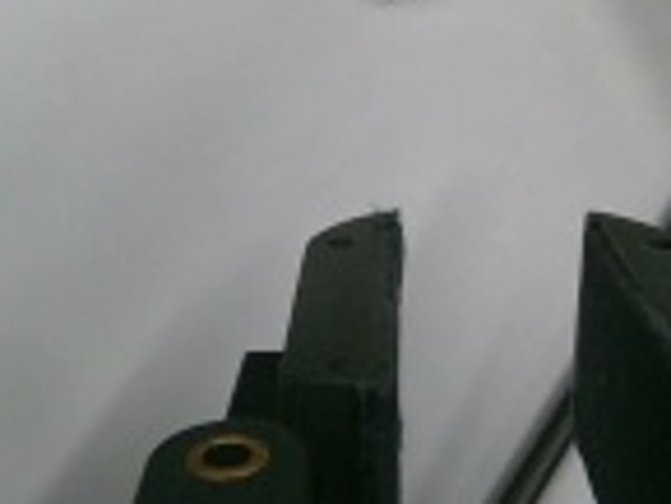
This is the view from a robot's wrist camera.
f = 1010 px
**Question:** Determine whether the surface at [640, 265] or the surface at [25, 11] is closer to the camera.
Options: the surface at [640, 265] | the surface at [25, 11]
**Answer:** the surface at [640, 265]

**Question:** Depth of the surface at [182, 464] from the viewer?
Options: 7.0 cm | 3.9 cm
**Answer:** 7.0 cm

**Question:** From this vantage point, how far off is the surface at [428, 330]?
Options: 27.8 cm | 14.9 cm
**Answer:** 14.9 cm

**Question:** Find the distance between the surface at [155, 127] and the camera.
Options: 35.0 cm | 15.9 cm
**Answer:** 15.9 cm

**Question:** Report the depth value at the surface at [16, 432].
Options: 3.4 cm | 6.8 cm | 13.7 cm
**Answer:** 13.7 cm

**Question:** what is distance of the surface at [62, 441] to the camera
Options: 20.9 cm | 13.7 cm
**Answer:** 13.7 cm

